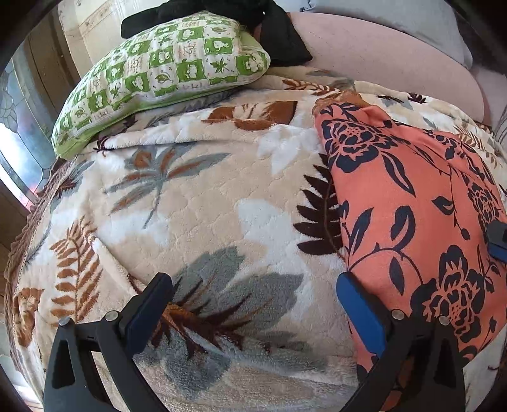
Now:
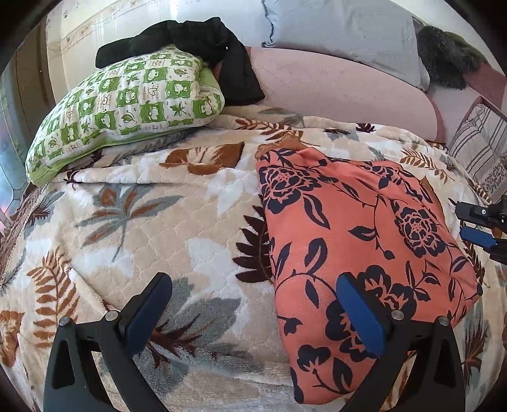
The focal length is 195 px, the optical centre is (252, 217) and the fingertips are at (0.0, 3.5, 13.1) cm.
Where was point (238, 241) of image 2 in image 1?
[299, 204]
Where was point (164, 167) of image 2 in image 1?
[207, 123]
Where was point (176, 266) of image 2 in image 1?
[222, 232]
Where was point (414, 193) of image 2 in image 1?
[476, 170]
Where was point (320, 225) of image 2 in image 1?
[405, 190]
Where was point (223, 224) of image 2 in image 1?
[280, 184]
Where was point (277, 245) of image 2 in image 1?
[353, 210]
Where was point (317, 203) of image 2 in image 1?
[398, 164]
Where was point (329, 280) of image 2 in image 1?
[417, 260]
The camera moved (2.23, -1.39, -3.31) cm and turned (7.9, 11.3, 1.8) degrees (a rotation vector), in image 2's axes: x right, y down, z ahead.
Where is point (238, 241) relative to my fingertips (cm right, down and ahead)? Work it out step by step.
In image 1: (299, 204)
Lens distortion: small
With the camera's turn undone = (299, 204) rotated by (-7.9, -11.3, -1.8) degrees = (260, 230)
Parallax in x = 260 − 238 = 22 px
Pixels from centre = 260 − 252 = 8 px
Depth = (focal length × move right − pixels from centre × move ahead) ÷ parallax = (195 × 2.23 − 8 × (-3.31)) ÷ 22 = (434.85 − (-26.48)) ÷ 22 = 461.33 ÷ 22 = 21.0 cm
Right of the camera = (x − centre x) × depth ÷ focal length = (238 − 252) × 21.0 ÷ 195 = -1.5 cm
Down from the camera = (y − centre y) × depth ÷ focal length = (241 − 217) × 21.0 ÷ 195 = 2.6 cm
Offset = (right, down, depth) − fingertips = (-1.5, 2.6, 21.0) − (0.0, 3.5, 13.1) = (-1.5, -0.9, 7.9) cm
Between the fingers? no
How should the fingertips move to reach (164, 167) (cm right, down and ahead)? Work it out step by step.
In image 1: (207, 123)
Lens distortion: too large to triangulate
Depth by eye ≈ 25.5 cm
Right of the camera ≈ -12.7 cm
Down from the camera ≈ -7.4 cm
Offset = (right, down, depth) − fingertips = (-12.7, -7.4, 25.5) − (0.0, 3.5, 13.1) = (-12.7, -10.9, 12.4) cm
Between the fingers? no
